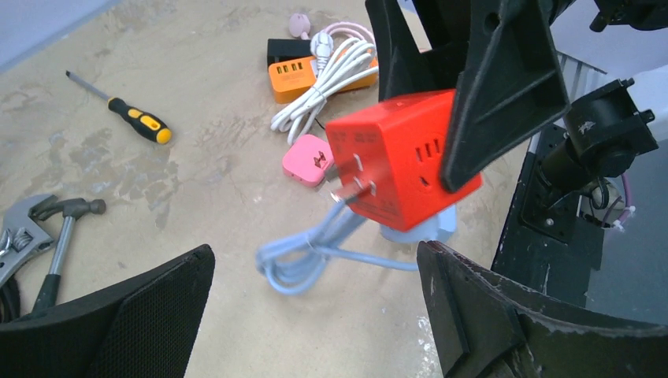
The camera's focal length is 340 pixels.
(1) nearest to the jaws — the orange power strip or the pink adapter? Tell me briefly.
Solution: closer: the pink adapter
(2) How far is the cube from the end effector fingertips, in mm? Tell me briefly.
Solution: Something like 57 mm.
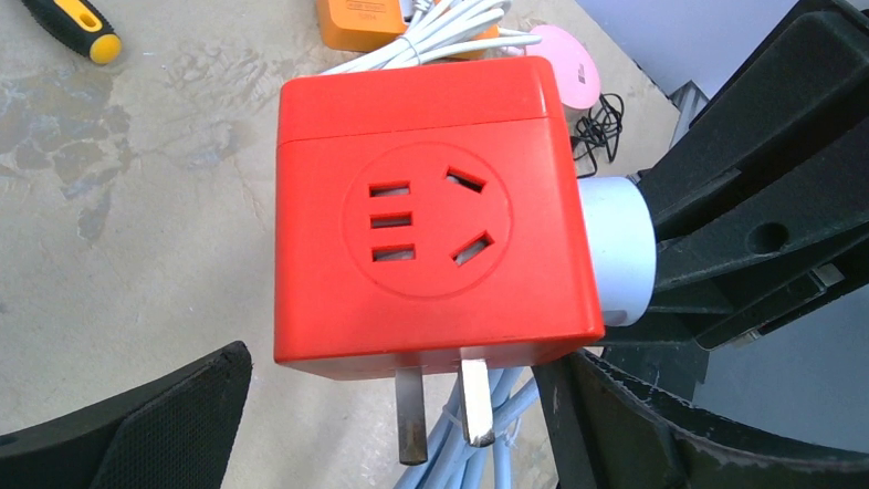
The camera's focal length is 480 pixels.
(3) nearest to the jaws — the pale grey-blue round plug at (618,252) or the yellow-handled screwdriver at (76,25)? Tell me briefly.
Solution: closer: the pale grey-blue round plug
(4) How far is the red cube socket at (425,219) from the end effector fingertips, in mm? Tell me briefly.
Solution: Something like 71 mm.
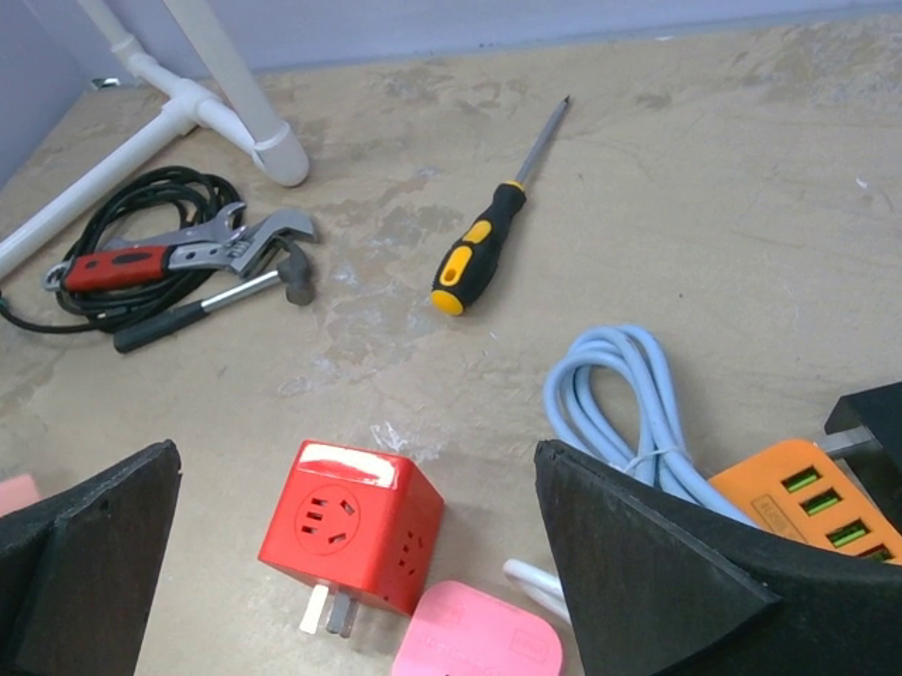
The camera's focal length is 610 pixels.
(5) nearest to the jaws — the pink adapter or the orange USB hub? Tell me briefly.
Solution: closer: the pink adapter
(6) How far is the red cube socket from the end effector fingertips, in mm? Tell me briefly.
Solution: Something like 123 mm.
